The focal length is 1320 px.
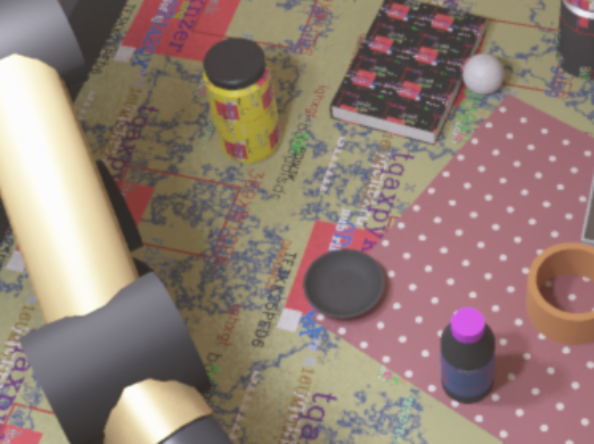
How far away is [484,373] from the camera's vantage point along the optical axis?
4.081ft

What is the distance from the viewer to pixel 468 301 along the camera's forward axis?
4.435 ft

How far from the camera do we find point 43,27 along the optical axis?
986mm

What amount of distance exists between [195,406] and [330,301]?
1.609 ft

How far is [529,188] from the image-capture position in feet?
4.677

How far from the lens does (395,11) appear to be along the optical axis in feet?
5.132

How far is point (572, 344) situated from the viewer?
4.298 ft

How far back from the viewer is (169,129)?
1.524m

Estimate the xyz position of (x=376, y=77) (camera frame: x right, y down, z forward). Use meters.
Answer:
(0.092, -0.167, 1.508)

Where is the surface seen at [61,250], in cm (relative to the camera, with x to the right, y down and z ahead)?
(-16.3, 2.0, 91.8)

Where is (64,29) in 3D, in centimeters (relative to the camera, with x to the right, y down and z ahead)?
(-17.4, -14.5, 99.0)

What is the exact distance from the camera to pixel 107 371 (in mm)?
874

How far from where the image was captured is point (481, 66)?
1473 mm
